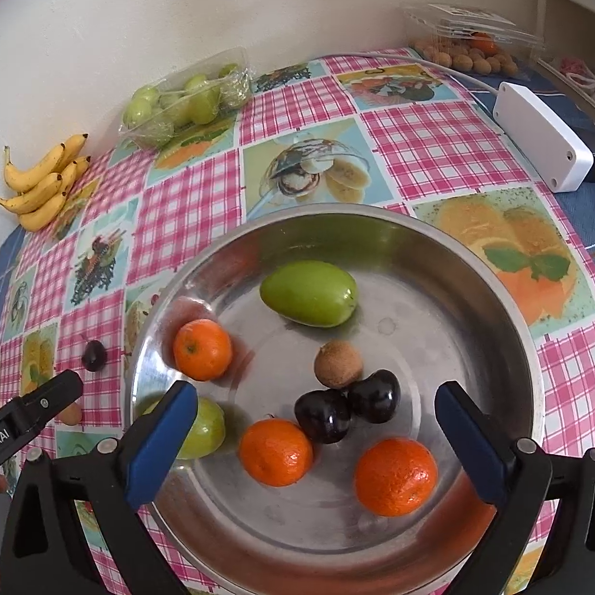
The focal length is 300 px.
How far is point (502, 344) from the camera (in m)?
0.13
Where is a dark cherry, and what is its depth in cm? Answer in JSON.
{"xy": [321, 414], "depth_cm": 13.3}
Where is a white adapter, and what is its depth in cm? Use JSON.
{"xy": [532, 138], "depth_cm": 17.5}
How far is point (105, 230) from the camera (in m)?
0.28
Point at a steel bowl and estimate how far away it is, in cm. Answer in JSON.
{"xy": [434, 318], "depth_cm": 16.1}
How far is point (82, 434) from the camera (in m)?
0.18
